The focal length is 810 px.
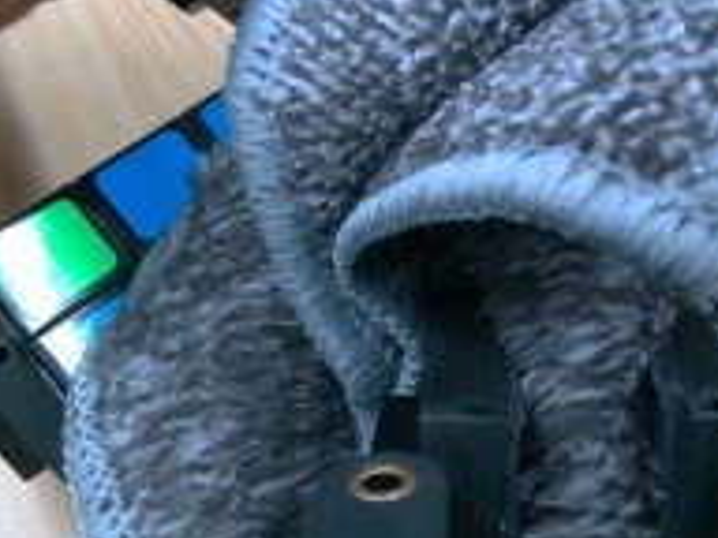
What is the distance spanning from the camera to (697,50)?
69 mm

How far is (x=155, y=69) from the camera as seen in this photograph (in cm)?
25.4

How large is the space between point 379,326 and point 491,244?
1.6 centimetres

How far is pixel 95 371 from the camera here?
9.9 cm

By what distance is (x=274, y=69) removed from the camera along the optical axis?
0.275 feet

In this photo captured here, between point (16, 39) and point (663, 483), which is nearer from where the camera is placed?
point (663, 483)

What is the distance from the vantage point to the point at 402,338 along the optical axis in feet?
0.295

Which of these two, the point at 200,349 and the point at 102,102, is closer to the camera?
the point at 200,349

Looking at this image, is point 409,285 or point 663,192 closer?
point 663,192

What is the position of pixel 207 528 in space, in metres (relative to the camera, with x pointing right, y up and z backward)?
(-0.016, -0.028, -0.089)

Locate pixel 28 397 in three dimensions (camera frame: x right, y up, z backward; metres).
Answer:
(-0.042, -0.017, -0.112)

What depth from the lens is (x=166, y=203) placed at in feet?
0.424

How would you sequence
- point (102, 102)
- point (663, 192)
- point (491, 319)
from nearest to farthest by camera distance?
point (663, 192)
point (491, 319)
point (102, 102)

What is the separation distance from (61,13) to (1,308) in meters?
0.173

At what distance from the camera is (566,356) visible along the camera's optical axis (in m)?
0.083

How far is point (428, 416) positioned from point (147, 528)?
0.036 metres

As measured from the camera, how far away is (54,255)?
0.123m

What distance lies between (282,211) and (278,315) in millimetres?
14

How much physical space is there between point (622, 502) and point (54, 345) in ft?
0.247

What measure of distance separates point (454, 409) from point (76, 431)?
0.158 feet

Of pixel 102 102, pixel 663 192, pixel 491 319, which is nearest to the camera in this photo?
pixel 663 192

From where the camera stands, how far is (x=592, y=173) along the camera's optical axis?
0.068m

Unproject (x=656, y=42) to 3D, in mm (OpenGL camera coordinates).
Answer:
(27, 21, -71)
